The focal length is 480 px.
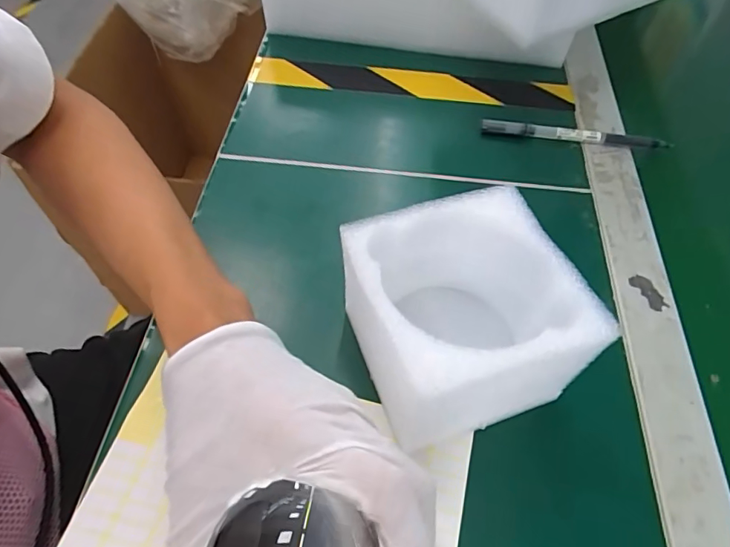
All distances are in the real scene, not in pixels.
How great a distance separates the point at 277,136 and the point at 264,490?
1.348 ft

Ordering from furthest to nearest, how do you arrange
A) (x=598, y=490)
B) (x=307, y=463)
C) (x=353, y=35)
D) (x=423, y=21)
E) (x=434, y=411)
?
(x=353, y=35) > (x=423, y=21) > (x=598, y=490) > (x=434, y=411) > (x=307, y=463)

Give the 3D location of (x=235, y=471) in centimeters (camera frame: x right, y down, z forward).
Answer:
(-5.4, 8.2, 20.1)

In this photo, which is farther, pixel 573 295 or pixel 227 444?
pixel 573 295

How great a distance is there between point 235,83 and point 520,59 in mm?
909

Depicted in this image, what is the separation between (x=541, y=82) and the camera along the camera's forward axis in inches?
18.41

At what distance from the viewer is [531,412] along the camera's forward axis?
281mm

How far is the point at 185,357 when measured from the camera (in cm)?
23.9

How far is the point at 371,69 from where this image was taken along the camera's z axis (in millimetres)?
480

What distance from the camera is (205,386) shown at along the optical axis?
222 mm

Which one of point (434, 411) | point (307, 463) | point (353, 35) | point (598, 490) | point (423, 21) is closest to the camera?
point (307, 463)

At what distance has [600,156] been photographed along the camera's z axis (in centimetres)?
40.5

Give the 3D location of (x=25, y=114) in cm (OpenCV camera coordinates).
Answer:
(-21.4, -10.0, 31.0)

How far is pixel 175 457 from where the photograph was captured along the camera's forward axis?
215 millimetres

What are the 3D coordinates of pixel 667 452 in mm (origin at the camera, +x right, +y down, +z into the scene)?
(172, 101, 269)

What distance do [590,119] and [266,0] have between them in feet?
1.12

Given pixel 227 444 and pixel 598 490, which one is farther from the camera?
pixel 598 490

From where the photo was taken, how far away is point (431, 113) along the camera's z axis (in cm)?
45.5

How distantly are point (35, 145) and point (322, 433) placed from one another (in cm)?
30.4

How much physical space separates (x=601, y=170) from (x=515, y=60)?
154mm

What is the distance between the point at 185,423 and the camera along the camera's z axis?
0.22 m

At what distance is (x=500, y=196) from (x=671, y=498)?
0.618 feet
